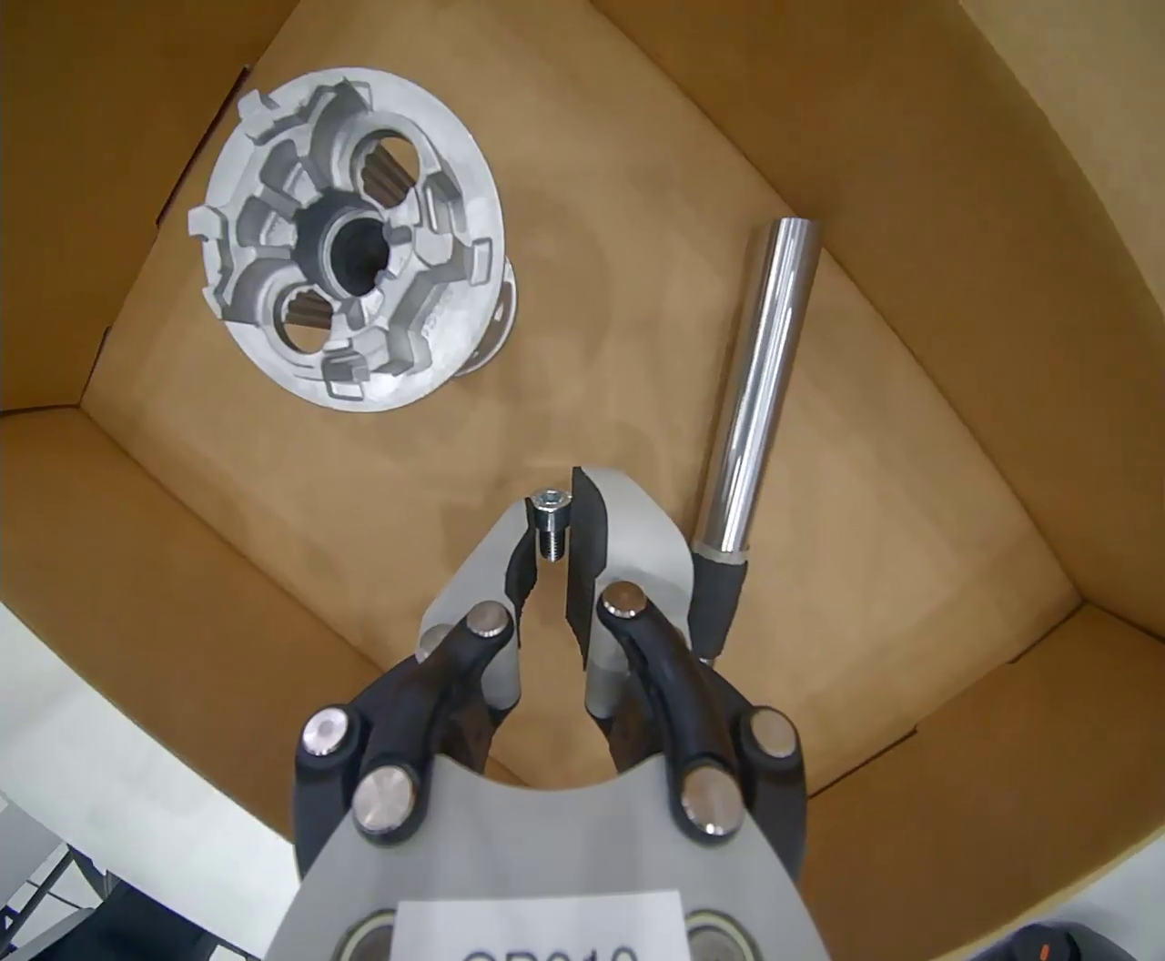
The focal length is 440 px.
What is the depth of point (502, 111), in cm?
11.2
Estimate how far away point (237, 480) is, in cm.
14.9
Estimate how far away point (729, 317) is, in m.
0.123
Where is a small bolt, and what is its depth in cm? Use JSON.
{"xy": [548, 515], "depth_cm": 11.4}
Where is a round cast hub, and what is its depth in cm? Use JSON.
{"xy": [350, 274], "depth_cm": 7.9}
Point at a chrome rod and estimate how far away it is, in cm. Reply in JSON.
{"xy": [759, 390], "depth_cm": 11.6}
